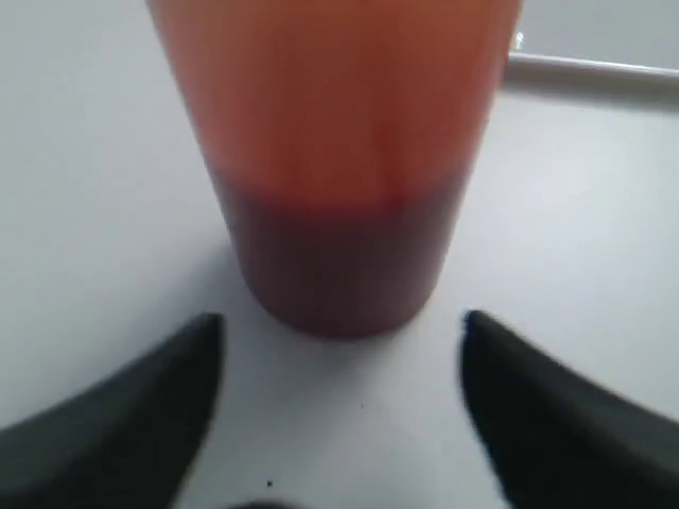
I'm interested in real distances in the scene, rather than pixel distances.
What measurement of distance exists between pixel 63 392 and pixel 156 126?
11.3 centimetres

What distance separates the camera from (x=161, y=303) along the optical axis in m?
0.177

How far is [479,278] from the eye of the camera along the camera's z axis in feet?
0.599

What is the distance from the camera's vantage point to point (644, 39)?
253 mm

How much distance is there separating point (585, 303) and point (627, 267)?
2.3cm

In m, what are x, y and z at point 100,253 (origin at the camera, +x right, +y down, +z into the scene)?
(-0.085, 0.008, 0.188)

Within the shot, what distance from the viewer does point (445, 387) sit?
161 millimetres

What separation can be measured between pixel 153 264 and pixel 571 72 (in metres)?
0.198

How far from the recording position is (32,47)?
0.253 metres

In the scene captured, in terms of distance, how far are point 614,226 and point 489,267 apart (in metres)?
0.052

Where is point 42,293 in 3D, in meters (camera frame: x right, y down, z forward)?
(-0.100, 0.021, 0.179)

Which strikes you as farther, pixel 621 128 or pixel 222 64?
pixel 621 128

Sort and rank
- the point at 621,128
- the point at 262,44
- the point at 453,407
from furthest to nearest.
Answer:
the point at 621,128
the point at 453,407
the point at 262,44

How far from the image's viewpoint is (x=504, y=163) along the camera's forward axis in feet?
0.694

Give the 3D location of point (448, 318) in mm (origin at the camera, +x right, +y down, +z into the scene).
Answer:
(37, 29, 174)

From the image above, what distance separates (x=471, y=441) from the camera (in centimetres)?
15.2

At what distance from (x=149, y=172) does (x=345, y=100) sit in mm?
145

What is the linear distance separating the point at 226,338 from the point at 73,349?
48 mm

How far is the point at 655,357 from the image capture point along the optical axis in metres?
0.167

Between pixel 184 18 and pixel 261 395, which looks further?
pixel 261 395

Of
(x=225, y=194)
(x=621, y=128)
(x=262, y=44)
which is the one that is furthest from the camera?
(x=621, y=128)

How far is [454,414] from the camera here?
0.157m
